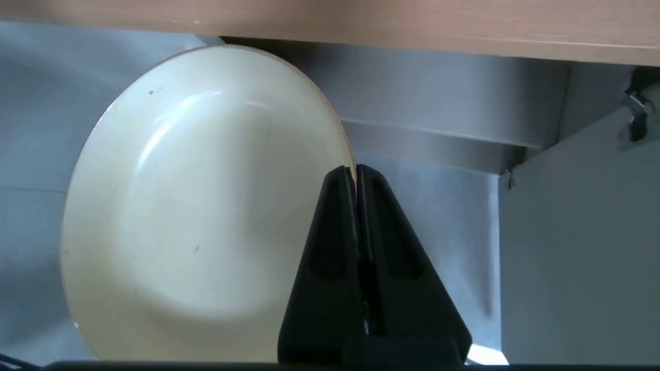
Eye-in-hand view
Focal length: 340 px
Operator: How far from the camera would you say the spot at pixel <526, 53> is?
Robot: The depth of the spot at pixel <526, 53> is 17.3 centimeters.
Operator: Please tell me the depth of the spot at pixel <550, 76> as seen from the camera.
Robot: The spot at pixel <550, 76> is at a depth of 48.7 centimeters.
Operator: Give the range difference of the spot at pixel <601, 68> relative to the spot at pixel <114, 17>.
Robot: The extra depth of the spot at pixel <601, 68> over the spot at pixel <114, 17> is 13.1 centimeters.
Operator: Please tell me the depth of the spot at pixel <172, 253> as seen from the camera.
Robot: In this image, the depth of the spot at pixel <172, 253> is roughly 16.7 centimeters.
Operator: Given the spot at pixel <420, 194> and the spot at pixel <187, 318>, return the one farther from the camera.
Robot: Depth comparison of the spot at pixel <420, 194> and the spot at pixel <187, 318>: the farther is the spot at pixel <420, 194>.
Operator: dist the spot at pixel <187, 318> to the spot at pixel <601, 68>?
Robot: Going straight from the spot at pixel <187, 318> to the spot at pixel <601, 68> covers 45.3 centimeters.
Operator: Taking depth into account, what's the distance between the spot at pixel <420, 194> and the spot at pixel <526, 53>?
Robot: In the real scene, the spot at pixel <420, 194> and the spot at pixel <526, 53> are separated by 76.5 centimeters, point to point.
